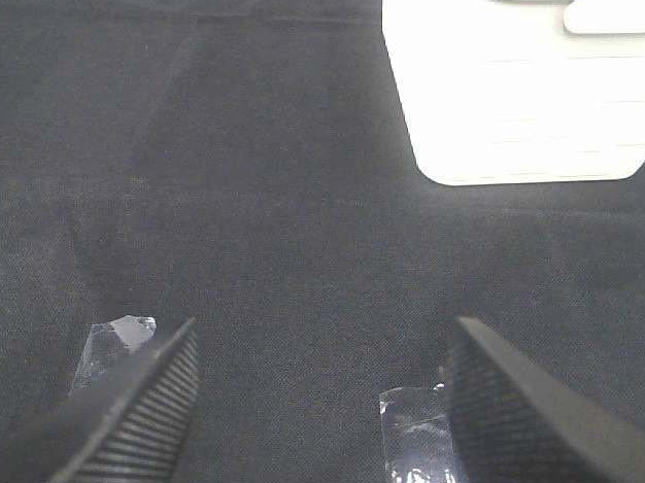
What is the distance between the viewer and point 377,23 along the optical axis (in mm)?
561

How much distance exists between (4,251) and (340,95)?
12.43 inches

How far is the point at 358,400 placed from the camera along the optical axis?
341 mm

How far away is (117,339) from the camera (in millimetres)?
359

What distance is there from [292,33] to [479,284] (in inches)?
13.24

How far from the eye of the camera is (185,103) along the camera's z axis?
486mm

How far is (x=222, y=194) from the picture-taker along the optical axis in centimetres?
42.9

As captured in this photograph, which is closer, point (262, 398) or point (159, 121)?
point (262, 398)

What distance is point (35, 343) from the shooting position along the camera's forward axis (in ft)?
1.170

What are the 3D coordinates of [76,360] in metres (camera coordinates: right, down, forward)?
(-0.164, 0.080, 0.351)

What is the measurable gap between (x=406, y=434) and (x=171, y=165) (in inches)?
11.24

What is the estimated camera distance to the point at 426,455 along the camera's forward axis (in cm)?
32.2

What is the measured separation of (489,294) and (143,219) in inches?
10.79

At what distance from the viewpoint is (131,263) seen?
0.392 metres

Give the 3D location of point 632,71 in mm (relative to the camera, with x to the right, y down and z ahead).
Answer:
(212, -116, 352)

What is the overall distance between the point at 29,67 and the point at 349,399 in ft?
1.460

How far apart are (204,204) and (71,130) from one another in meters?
0.152

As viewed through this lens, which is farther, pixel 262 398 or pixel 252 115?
pixel 252 115

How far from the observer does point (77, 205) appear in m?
0.420

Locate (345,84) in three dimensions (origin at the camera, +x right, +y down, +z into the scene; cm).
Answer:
(2.3, -15.5, 50.5)
